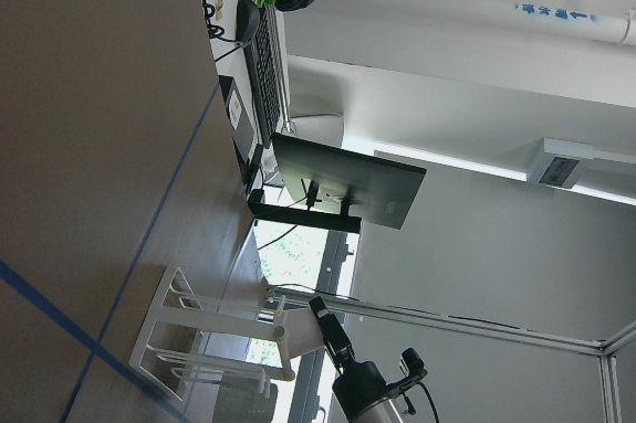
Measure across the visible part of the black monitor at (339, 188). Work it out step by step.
Physical size ~ 30.7 cm
Opposite edges: (283, 178), (411, 201)
Size in the image = sqrt((411 - 283)**2 + (201 - 178)**2) = 130 px
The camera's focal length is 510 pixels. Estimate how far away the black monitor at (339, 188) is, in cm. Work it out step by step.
Depth = focal length * physical size / size in the image = 510 * 30.7 / 130 = 120.4 cm
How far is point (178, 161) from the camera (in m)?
0.664
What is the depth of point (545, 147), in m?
2.519
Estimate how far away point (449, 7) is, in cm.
242.4
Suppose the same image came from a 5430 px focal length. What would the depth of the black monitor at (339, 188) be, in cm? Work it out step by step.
Depth = focal length * physical size / size in the image = 5430 * 30.7 / 130 = 1282.3 cm
